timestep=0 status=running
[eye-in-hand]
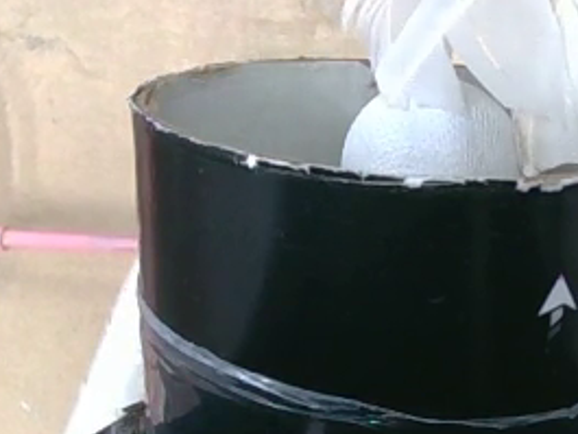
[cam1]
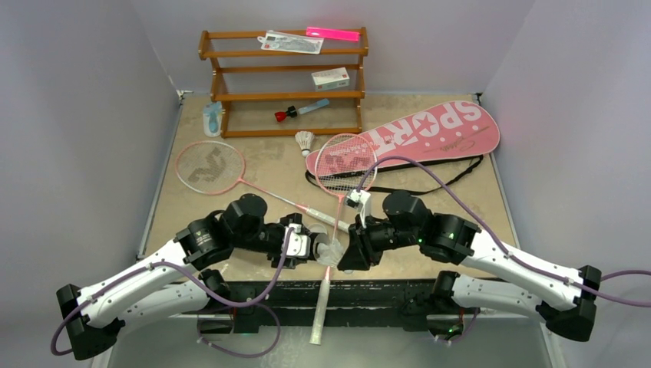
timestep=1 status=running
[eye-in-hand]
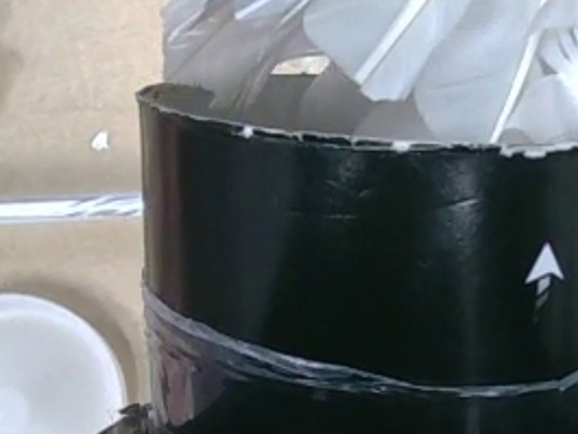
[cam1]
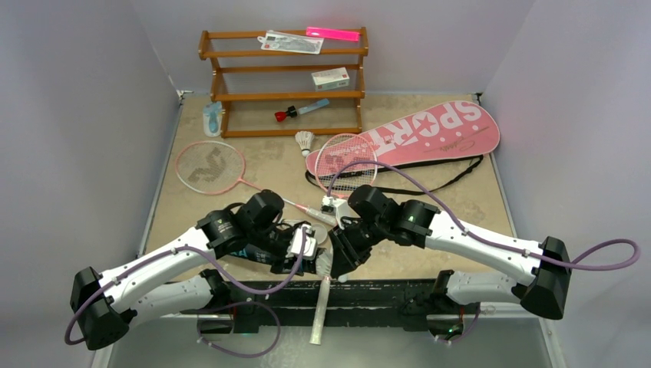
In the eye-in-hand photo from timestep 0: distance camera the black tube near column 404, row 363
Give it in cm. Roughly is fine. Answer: 9cm from the camera.
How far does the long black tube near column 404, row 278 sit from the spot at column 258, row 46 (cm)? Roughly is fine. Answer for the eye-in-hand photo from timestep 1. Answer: The distance is about 3cm.
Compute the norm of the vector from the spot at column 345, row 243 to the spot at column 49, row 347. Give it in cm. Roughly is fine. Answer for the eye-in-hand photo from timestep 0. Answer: They're about 31cm apart.
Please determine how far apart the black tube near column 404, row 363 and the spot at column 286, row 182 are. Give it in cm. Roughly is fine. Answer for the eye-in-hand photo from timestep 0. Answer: approx 2cm
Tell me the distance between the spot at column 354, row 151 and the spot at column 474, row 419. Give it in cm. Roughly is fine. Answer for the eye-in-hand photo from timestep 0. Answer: I'd say 4cm.
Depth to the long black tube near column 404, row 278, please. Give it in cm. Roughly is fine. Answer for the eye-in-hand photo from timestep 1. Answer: Roughly 9cm from the viewpoint.
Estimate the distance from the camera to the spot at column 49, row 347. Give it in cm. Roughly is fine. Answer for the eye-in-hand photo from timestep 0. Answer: It's about 38cm away.
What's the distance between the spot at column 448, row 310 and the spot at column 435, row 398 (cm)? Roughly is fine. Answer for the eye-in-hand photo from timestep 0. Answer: The distance is about 1cm.
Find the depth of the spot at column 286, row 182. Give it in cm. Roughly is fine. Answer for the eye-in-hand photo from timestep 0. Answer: Looks like 9cm.
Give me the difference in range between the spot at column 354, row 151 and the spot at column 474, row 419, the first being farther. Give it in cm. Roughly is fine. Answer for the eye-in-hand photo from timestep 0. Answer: 3cm farther.
